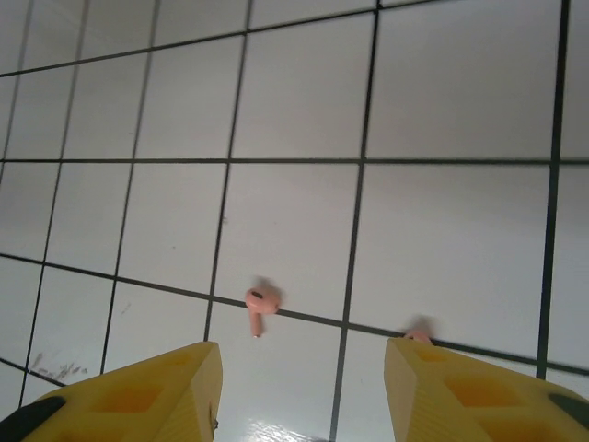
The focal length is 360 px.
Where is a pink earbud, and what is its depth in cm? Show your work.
Position in the image: (262, 299)
Edges: (249, 313), (279, 307)
Apparent size = √((279 − 249)² + (313 − 307)²) = 31 px
Physical size ≈ 2.1 cm
Depth = focal length × physical size ÷ apparent size = 360 × 2.1 ÷ 31 = 24.4 cm
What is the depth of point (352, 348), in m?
0.213
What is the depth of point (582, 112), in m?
0.180
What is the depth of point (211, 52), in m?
0.286
